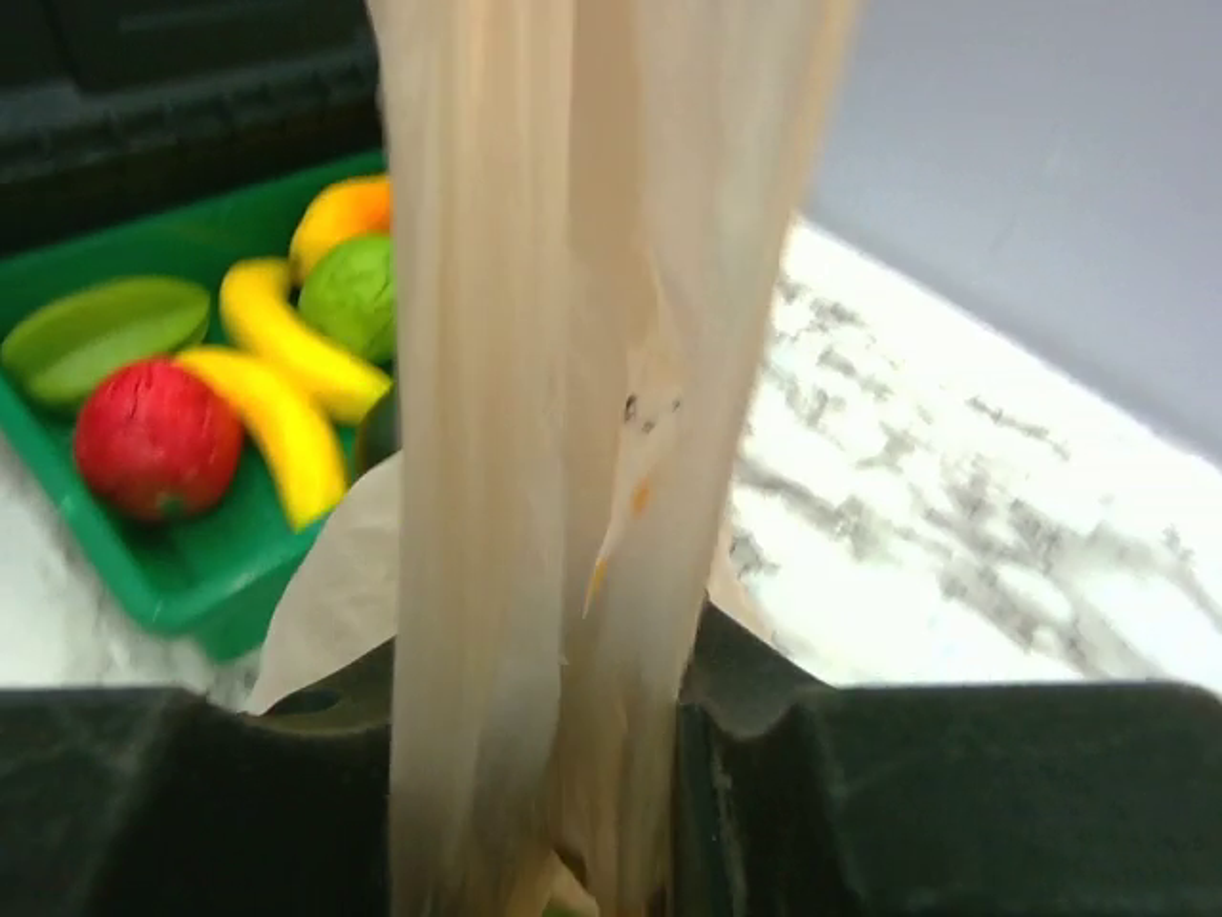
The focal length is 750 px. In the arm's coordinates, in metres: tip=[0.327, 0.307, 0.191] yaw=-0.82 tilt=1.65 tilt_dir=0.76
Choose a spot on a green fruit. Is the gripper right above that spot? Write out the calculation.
Green fruit: pixel (346, 300)
Going straight down, the gripper lands at: (535, 851)
Offset right in the picture ≈ -0.117 m
Offset up in the picture ≈ 0.239 m
Picture right, in the arm's axes = (cos(yaw), sin(yaw)) = (cos(-0.82), sin(-0.82)) = (0.682, -0.731)
Picture up, in the arm's axes = (-sin(yaw), cos(yaw)) = (0.731, 0.682)
Move = offset right × picture right + offset up × picture up = -0.117 × (0.682, -0.731) + 0.239 × (0.731, 0.682) = (0.095, 0.249) m
New position = tip + move = (0.327, 0.307) + (0.095, 0.249) = (0.422, 0.556) m
Distance to move = √(0.095² + 0.249²) = 0.267 m
Lined up (within 0.02 m)? 0.267 ≥ 0.02, so no
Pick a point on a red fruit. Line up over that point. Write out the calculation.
Red fruit: pixel (159, 438)
Going straight down, the gripper lands at: (535, 851)
Offset right in the picture ≈ -0.166 m
Offset up in the picture ≈ 0.132 m
Picture right, in the arm's axes = (cos(yaw), sin(yaw)) = (cos(-0.82), sin(-0.82)) = (0.682, -0.731)
Picture up, in the arm's axes = (-sin(yaw), cos(yaw)) = (0.731, 0.682)
Move = offset right × picture right + offset up × picture up = -0.166 × (0.682, -0.731) + 0.132 × (0.731, 0.682) = (-0.017, 0.211) m
New position = tip + move = (0.327, 0.307) + (-0.017, 0.211) = (0.310, 0.518) m
Distance to move = √((-0.017)² + 0.211²) = 0.212 m
Already lined up (within 0.02 m)? 0.212 ≥ 0.02, so no
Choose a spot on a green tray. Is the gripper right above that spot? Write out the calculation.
Green tray: pixel (188, 600)
Going straight down, the gripper lands at: (535, 851)
Offset right in the picture ≈ -0.127 m
Offset up in the picture ≈ 0.056 m
Picture right, in the arm's axes = (cos(yaw), sin(yaw)) = (cos(-0.82), sin(-0.82)) = (0.682, -0.731)
Picture up, in the arm's axes = (-sin(yaw), cos(yaw)) = (0.731, 0.682)
Move = offset right × picture right + offset up × picture up = -0.127 × (0.682, -0.731) + 0.056 × (0.731, 0.682) = (-0.046, 0.131) m
New position = tip + move = (0.327, 0.307) + (-0.046, 0.131) = (0.281, 0.438) m
Distance to move = √((-0.046)² + 0.131²) = 0.139 m
Lined up (within 0.02 m)? 0.139 ≥ 0.02, so no
